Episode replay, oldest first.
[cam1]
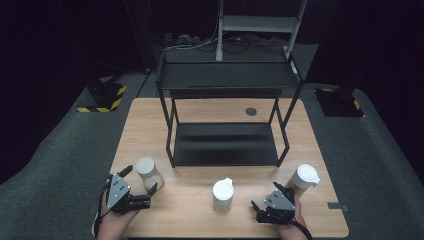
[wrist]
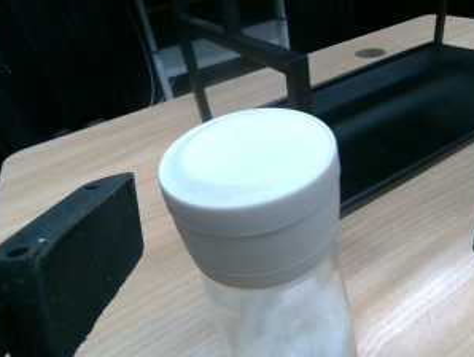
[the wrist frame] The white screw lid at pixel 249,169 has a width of 2.0 in.
